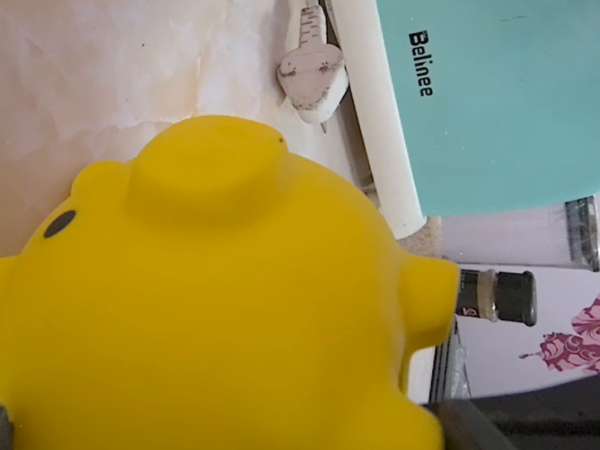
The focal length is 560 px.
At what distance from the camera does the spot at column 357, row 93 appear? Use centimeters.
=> 39.3 cm
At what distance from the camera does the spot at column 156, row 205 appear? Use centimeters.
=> 10.8 cm
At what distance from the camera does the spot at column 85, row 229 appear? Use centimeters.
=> 11.0 cm
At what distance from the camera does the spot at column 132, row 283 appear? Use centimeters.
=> 10.0 cm
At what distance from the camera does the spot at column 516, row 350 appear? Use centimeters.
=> 83.3 cm
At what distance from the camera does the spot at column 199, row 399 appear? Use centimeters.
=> 9.4 cm
